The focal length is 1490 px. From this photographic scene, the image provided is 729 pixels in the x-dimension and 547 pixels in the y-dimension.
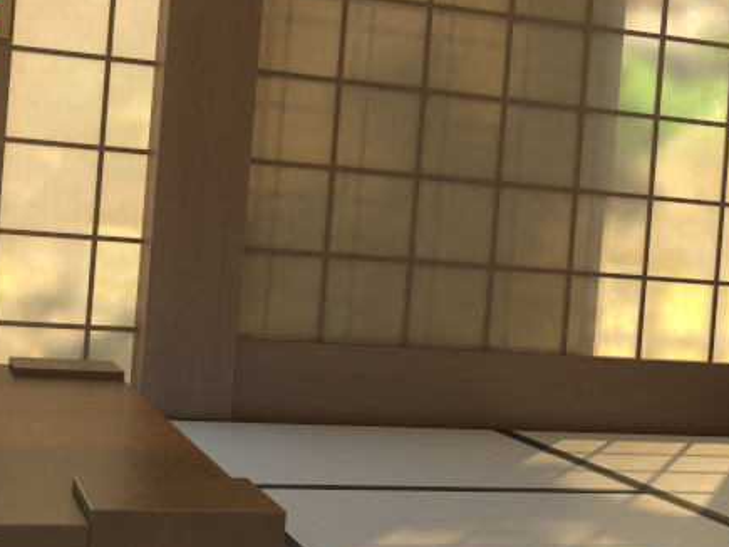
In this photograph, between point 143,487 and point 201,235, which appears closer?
point 143,487

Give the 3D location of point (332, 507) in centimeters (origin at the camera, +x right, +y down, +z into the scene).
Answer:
(-6, 46, 294)

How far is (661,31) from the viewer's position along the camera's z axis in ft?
14.9

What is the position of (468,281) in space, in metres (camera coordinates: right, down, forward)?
(0.31, 0.02, 4.41)

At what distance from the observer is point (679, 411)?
4.57 metres

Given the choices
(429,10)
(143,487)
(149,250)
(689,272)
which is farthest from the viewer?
(689,272)

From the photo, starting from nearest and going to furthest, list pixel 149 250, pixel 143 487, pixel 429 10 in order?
pixel 143 487 < pixel 149 250 < pixel 429 10

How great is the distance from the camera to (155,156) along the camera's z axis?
4.09m

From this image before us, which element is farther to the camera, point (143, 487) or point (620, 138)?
point (620, 138)

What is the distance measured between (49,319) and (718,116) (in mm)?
2119

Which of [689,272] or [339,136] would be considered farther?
[689,272]

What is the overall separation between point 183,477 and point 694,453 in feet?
10.4

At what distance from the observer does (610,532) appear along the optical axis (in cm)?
286

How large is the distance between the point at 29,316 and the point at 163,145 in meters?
0.61

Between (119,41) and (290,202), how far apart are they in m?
0.65

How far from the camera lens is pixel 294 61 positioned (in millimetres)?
4230

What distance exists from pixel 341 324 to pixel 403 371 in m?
0.23

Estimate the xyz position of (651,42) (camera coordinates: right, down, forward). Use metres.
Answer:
(0.89, -0.71, 4.54)

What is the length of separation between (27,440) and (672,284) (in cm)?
351

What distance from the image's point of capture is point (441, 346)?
4.39m

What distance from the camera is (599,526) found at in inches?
115

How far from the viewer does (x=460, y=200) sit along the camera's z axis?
173 inches

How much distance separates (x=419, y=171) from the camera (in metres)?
4.35
